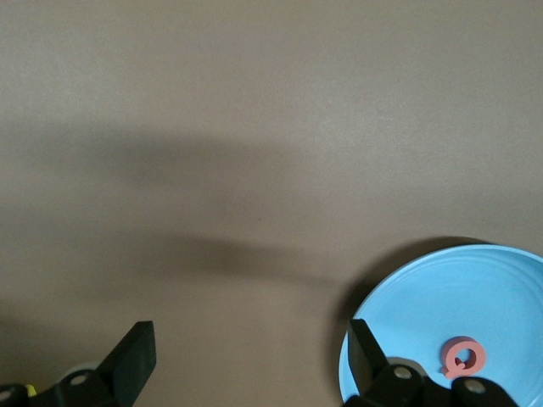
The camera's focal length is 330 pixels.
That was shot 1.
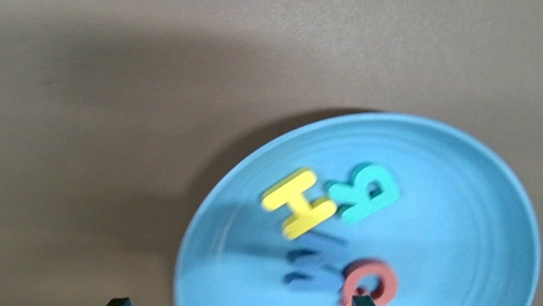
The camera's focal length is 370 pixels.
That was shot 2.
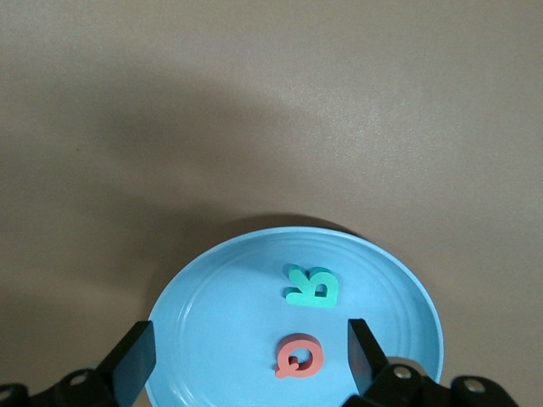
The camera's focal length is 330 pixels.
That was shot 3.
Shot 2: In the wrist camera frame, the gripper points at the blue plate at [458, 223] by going up.
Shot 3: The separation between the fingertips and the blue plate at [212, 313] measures 6.8 cm.
